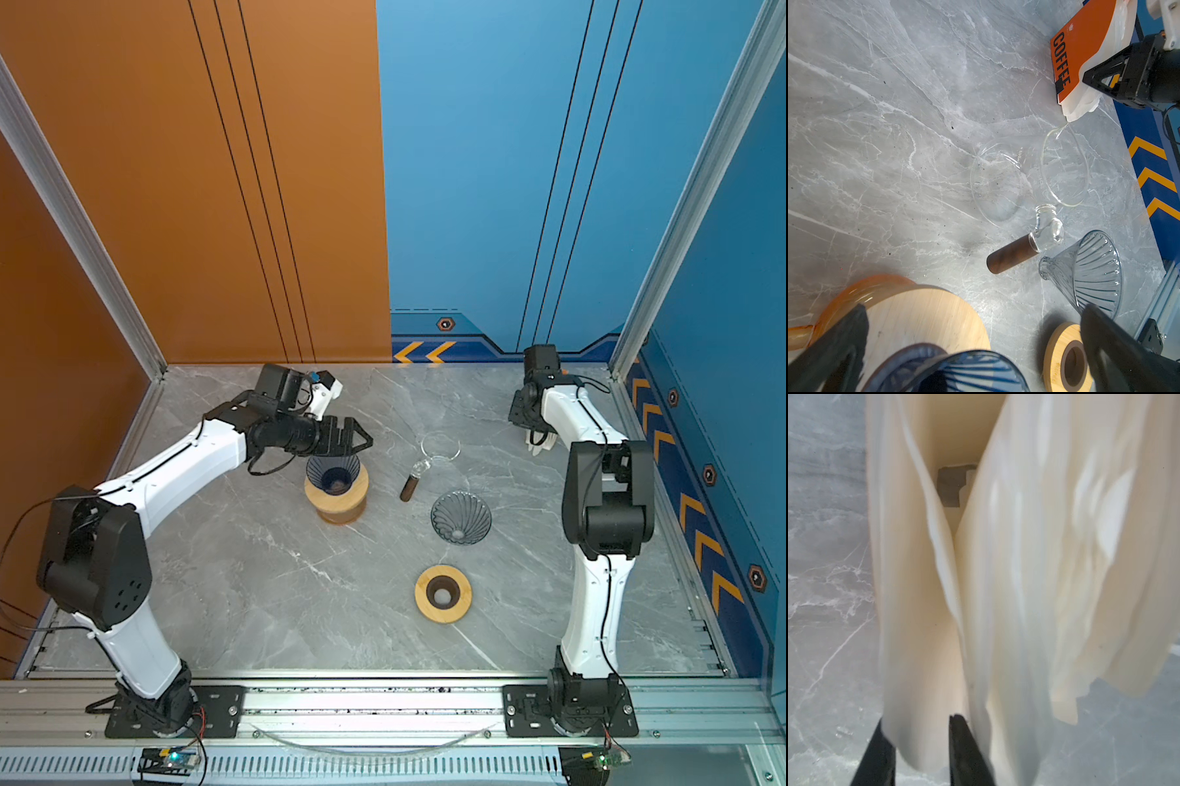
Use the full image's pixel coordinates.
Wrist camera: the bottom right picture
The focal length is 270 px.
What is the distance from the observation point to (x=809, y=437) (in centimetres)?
14.6

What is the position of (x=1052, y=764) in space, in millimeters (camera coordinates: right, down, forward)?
(35, 91, 172)

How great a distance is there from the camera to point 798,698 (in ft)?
0.48

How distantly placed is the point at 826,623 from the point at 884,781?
112 millimetres

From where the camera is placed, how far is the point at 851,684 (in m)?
0.15

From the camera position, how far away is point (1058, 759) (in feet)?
0.57

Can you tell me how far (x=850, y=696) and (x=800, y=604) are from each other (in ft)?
0.19

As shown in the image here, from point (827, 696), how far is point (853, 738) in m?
0.03

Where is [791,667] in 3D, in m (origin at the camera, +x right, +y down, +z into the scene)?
(-0.114, 0.043, 0.145)

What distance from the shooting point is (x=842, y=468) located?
15.0 centimetres

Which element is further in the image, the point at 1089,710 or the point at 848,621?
the point at 1089,710

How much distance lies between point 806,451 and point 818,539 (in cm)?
5.2

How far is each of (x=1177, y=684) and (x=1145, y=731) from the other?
31mm

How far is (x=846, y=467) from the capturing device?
0.15 metres

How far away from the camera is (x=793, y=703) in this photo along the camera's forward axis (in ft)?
0.48

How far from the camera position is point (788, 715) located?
0.14 meters

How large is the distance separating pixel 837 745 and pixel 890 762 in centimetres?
10.9

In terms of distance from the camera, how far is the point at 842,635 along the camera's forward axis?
15.1 cm

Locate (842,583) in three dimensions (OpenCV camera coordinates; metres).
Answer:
(-0.085, -0.004, 0.151)
